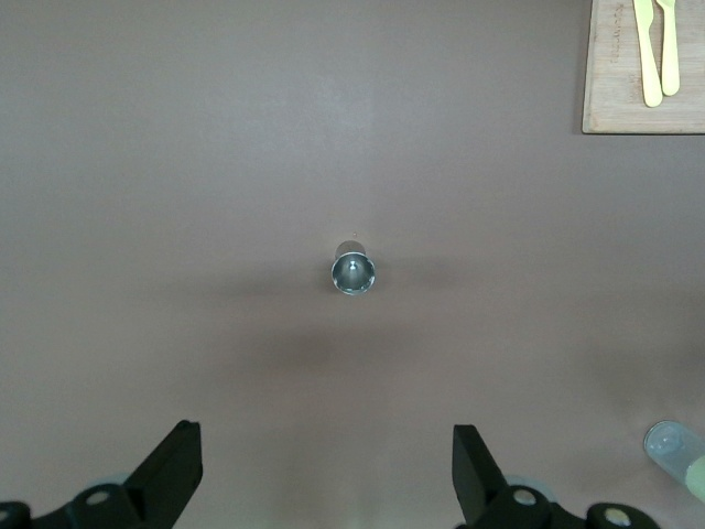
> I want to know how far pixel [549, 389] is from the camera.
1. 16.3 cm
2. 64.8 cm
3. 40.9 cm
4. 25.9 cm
2
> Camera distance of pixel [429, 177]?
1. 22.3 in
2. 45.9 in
1
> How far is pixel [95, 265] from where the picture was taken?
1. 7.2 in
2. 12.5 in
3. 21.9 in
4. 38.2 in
3
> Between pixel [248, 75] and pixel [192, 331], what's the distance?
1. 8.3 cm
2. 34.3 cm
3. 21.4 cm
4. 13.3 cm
2
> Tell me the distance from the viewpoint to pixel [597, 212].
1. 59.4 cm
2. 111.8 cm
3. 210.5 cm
1
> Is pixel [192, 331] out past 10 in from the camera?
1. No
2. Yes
2
